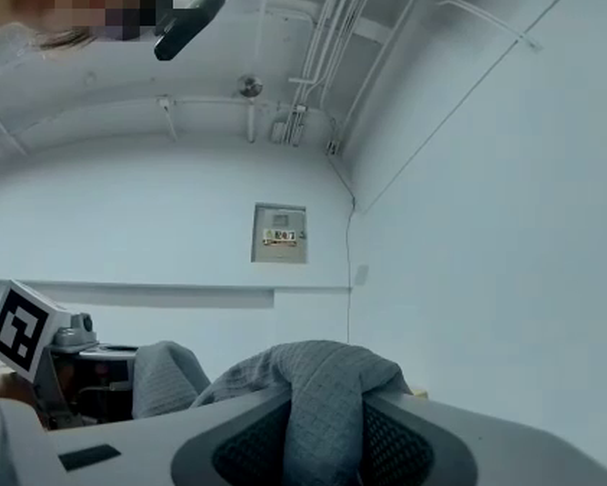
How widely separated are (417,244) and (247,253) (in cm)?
127.7

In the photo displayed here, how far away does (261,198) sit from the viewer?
201.5cm

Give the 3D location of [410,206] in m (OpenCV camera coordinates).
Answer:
(0.686, -0.252, 1.319)

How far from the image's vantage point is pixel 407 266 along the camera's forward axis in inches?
50.26

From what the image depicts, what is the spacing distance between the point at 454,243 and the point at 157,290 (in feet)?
6.866

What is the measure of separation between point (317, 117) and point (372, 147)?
682 millimetres

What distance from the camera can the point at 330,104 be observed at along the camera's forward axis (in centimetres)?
201.6

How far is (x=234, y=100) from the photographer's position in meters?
1.828

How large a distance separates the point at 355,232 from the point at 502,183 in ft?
4.348

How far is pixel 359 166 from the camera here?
6.909 feet

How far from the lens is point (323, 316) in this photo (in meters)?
1.698

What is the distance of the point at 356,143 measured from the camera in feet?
7.198

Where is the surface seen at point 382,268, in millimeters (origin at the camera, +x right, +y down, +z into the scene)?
(597, 188, 1557)

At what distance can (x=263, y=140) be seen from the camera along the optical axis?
2330 mm

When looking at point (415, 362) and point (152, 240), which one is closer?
point (415, 362)

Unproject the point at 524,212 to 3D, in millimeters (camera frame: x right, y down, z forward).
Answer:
(829, -154, 594)

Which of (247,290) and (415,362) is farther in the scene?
(247,290)

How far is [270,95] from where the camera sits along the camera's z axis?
1.922m

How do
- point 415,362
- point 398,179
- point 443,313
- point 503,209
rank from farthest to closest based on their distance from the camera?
point 398,179 → point 415,362 → point 443,313 → point 503,209

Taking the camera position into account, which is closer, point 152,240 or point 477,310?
point 477,310

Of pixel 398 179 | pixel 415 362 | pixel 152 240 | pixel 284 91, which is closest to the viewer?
pixel 415 362

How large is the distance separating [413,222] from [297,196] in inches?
45.27

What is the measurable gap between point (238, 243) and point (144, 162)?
4.344 feet
